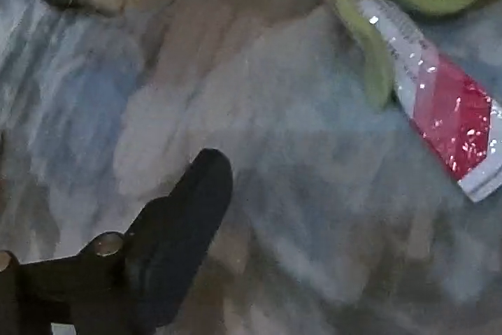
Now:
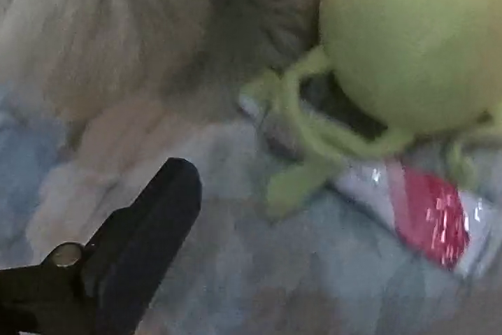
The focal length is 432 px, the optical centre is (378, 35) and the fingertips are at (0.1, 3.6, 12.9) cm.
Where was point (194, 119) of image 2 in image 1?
[264, 13]
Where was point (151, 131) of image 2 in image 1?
[225, 33]
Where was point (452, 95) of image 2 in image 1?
out of view
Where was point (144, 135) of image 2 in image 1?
[219, 37]
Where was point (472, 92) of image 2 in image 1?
out of view
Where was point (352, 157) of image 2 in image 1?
[421, 18]
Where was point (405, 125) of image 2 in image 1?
out of view
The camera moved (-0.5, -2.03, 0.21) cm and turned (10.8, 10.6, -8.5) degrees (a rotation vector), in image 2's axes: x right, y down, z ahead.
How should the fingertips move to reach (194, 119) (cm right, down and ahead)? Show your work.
Same point in image 1: (264, 13)
Lens distortion: too large to triangulate
Depth ~ 16.2 cm
Right of the camera ~ -7.5 cm
Down from the camera ~ 3.4 cm
From the fingertips = (right, down, depth) - fingertips = (-7.5, 3.4, 16.2) - (0.1, 3.6, 12.9) = (-7.6, -0.2, 3.3) cm
Between the fingers? no
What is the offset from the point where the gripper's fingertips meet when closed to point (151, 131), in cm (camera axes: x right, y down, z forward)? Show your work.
Same point in image 1: (225, 33)
Lens distortion: too large to triangulate
Depth ~ 15.6 cm
Right of the camera ~ -9.3 cm
Down from the camera ~ 3.9 cm
From the fingertips = (right, down, depth) - fingertips = (-9.3, 3.9, 15.6) - (0.1, 3.6, 12.9) = (-9.4, 0.3, 2.7) cm
Between the fingers? no
